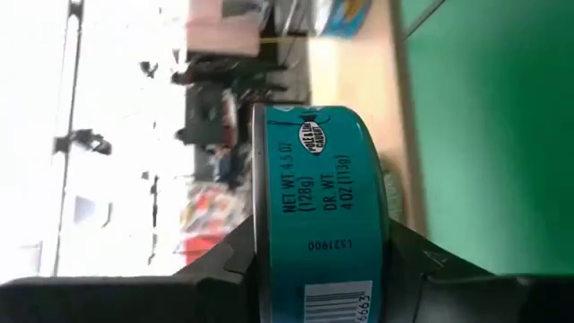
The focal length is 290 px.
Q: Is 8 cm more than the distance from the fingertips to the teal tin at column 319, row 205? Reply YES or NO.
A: YES
